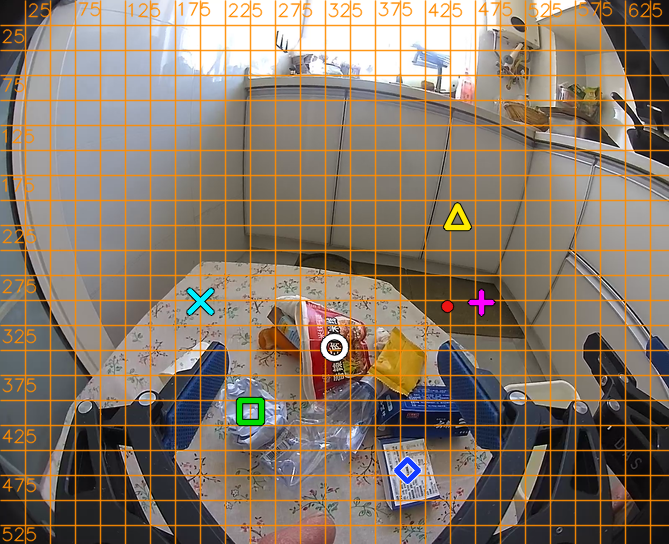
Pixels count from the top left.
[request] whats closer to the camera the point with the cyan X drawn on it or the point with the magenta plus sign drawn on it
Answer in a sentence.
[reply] The point with the cyan X drawn on it is closer to the camera.
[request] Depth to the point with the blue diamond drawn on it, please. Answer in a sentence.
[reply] It's roughly 21.5 centimeters from the lens.
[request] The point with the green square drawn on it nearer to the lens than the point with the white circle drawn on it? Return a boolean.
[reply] True
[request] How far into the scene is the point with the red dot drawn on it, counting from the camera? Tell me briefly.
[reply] About 95.7 centimeters.
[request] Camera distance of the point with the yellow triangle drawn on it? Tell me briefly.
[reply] Looks like 96.9 centimeters.
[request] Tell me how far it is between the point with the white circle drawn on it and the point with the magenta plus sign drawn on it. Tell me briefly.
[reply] Approximately 93.4 centimeters.
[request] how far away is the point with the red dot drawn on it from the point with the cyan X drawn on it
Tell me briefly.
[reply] About 87.5 centimeters, straight-line.
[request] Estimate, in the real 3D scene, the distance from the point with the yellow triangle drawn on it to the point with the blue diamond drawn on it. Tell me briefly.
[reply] ~97.9 centimeters
